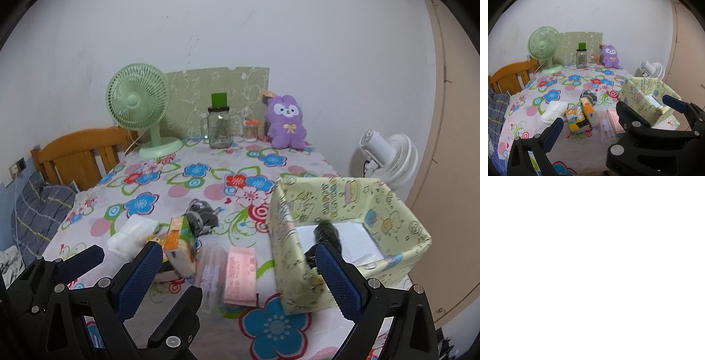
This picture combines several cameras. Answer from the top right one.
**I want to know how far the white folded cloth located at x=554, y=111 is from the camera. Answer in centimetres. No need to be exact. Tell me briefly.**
Roughly 22 cm.

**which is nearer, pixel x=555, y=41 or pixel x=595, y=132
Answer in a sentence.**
The closer one is pixel x=595, y=132.

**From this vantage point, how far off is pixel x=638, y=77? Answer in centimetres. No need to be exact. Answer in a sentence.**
I'd say 27 cm.

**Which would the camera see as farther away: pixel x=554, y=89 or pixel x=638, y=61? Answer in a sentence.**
That's pixel x=638, y=61.

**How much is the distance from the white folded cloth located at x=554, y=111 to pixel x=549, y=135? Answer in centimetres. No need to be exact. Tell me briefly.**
Best guess: 17 cm.

